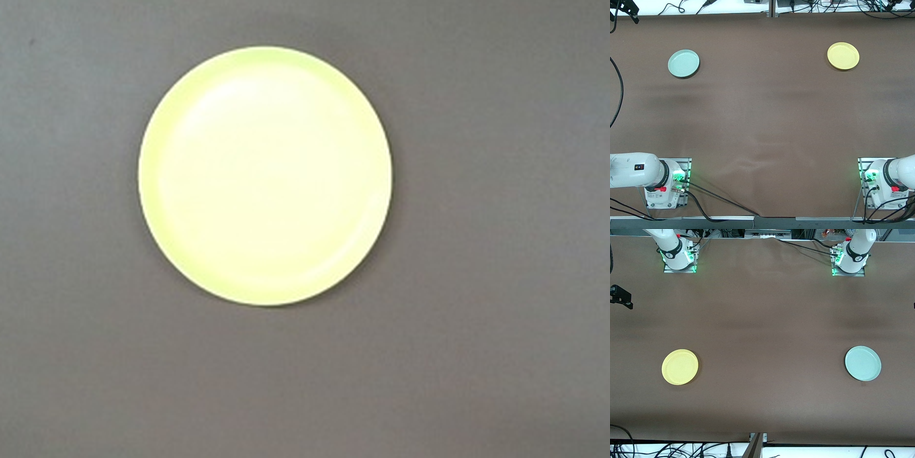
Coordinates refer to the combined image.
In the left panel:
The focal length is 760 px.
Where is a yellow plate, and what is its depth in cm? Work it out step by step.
Pixel: (265, 173)
Opposite edges: (265, 47), (265, 306)
Size in pixels = 306 - 47 = 259 px
Real size ≈ 18.9 cm
Distance = focal length * real size / size in pixels = 760 * 18.9 / 259 = 55.5 cm
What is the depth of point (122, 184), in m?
0.575
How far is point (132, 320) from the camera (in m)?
0.592
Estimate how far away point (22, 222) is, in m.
0.582
